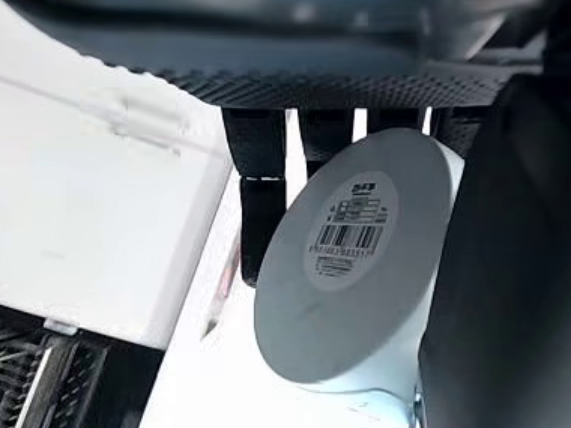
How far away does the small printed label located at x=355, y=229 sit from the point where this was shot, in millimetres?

107 millimetres

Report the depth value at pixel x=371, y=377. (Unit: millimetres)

86 millimetres

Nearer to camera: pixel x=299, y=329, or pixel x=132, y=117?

pixel x=299, y=329

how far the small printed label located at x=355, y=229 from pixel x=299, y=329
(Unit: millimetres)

27 millimetres

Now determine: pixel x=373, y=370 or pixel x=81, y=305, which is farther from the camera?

pixel x=81, y=305

